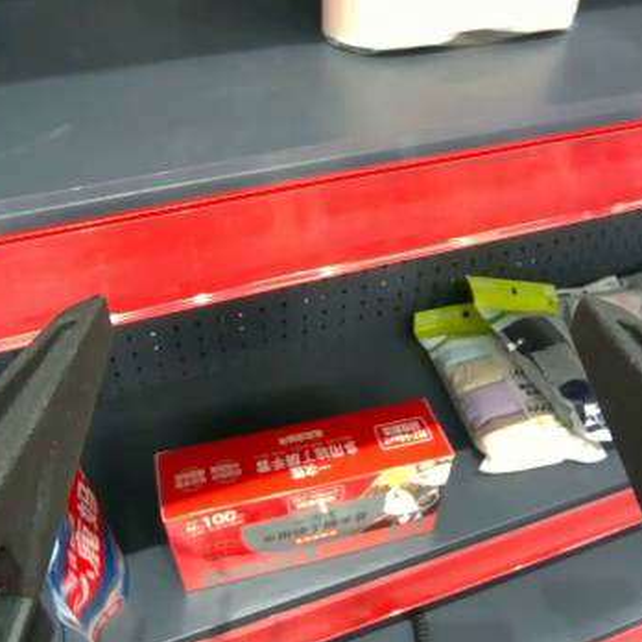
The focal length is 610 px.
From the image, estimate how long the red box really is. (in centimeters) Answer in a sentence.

It comes to about 23.5 centimeters.

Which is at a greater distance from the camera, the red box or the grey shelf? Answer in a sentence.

The more distant is the red box.

